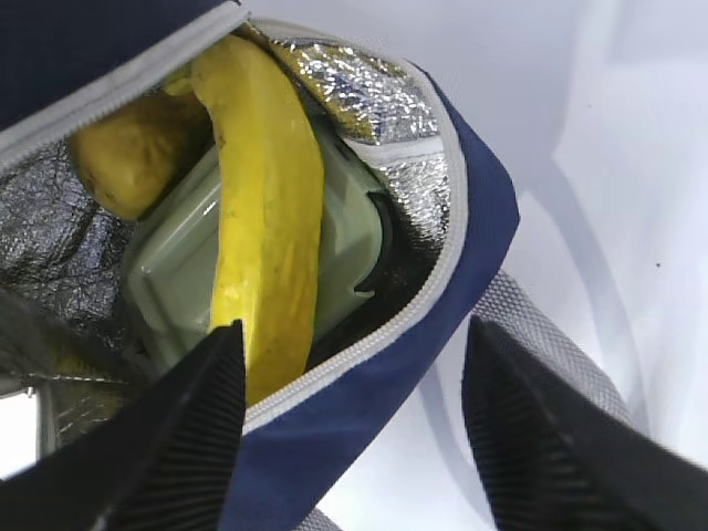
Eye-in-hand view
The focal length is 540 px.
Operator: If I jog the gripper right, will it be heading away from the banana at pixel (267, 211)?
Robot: yes
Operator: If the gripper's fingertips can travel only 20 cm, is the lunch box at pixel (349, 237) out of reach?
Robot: no
